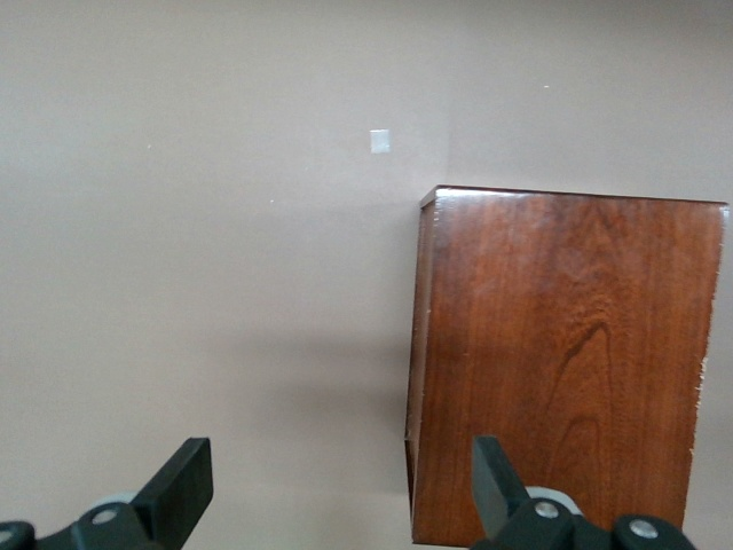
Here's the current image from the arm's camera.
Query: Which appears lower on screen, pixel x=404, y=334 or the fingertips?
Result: The fingertips.
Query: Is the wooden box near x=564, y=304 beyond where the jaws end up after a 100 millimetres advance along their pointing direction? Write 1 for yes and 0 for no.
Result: 1
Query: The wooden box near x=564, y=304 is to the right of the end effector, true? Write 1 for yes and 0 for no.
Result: 1
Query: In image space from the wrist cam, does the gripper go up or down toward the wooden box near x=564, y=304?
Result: Up.
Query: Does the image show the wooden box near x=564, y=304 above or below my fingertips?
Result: Above.
